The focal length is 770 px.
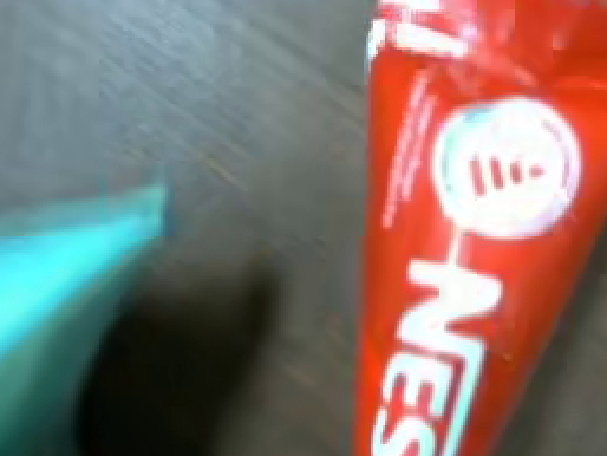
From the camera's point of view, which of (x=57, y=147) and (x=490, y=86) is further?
(x=57, y=147)

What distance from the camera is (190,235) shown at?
0.100 meters

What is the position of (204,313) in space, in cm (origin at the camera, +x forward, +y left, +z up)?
(9.9, 1.2, -1.1)

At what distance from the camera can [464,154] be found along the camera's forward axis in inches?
2.76

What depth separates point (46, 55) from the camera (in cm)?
10.2

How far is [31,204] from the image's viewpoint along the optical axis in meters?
0.102

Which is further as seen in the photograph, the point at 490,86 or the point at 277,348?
the point at 277,348

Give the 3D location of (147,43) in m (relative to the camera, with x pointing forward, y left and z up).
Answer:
(0.100, 0.019, 0.023)

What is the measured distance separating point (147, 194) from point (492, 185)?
4.8 cm

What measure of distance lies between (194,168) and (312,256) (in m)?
0.018

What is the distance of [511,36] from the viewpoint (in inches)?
2.82

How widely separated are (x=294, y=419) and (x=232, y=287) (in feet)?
0.061

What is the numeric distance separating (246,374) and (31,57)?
0.158ft

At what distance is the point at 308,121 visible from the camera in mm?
98

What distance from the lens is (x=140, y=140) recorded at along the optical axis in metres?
0.100

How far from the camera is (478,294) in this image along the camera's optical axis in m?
0.070

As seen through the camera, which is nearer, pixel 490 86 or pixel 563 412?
pixel 490 86

